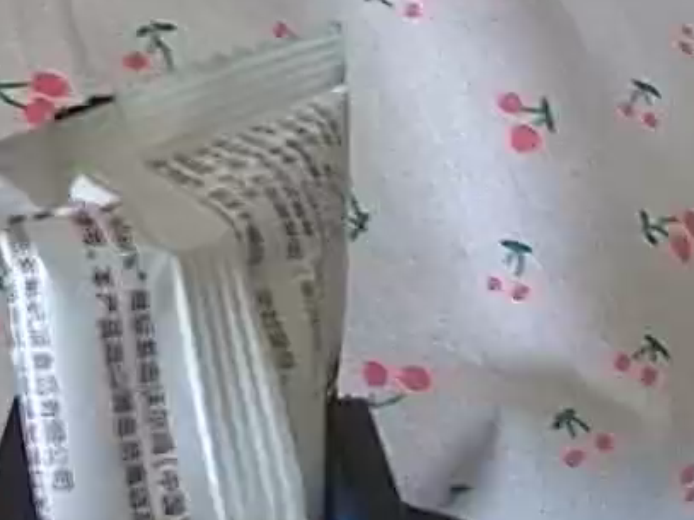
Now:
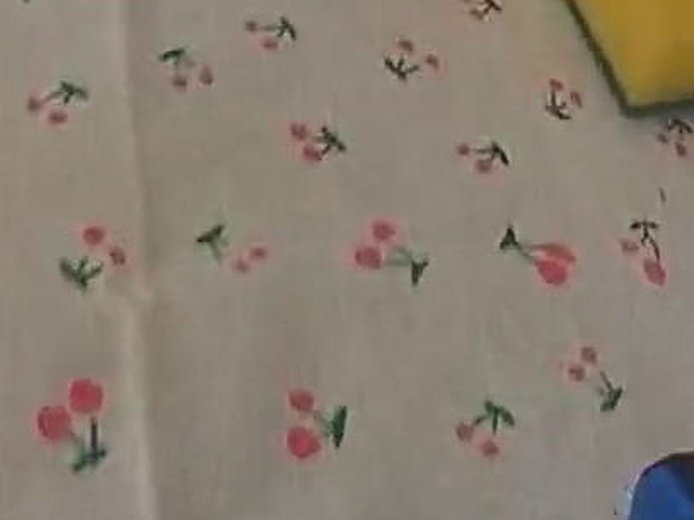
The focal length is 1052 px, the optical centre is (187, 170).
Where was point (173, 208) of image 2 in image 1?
out of view
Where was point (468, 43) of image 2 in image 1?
out of view
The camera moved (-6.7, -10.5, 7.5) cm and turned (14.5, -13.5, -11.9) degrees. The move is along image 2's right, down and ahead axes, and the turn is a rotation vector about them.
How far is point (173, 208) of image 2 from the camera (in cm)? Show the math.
Match in image 1: out of view, so can't triangulate
Depth by eye ≈ 21.3 cm
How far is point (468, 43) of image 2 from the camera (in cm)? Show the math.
Match in image 1: out of view, so can't triangulate
Depth by eye ≈ 25.1 cm
